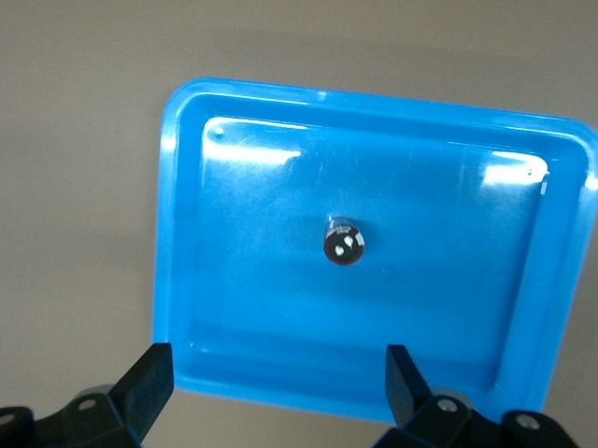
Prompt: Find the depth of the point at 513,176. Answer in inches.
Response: 11.6

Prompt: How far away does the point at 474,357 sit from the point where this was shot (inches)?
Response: 12.8

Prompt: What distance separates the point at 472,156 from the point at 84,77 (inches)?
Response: 12.9

